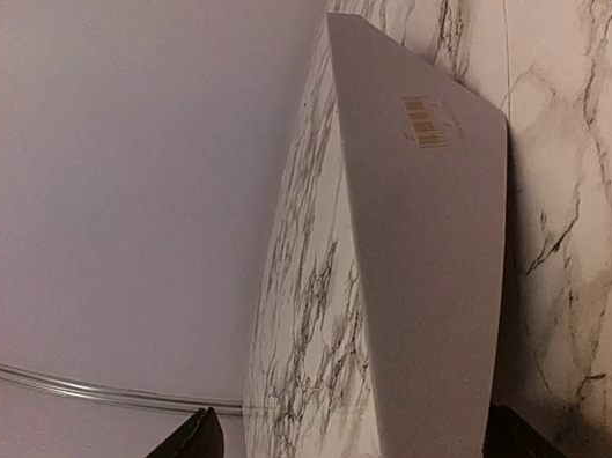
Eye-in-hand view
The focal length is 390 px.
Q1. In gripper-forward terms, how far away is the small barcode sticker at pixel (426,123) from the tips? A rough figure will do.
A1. About 68 mm

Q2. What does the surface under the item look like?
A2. It is a pale surface with dark, marble-like veins.

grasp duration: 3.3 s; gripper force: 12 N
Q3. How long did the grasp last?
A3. 3.3 s

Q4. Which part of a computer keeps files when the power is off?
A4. The storage drive

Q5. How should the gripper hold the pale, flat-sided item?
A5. Gently, by its edges

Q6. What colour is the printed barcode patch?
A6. Orange or tan with darker bars

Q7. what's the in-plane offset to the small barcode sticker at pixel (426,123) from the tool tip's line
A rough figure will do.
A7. Right 25 mm, then up 67 mm

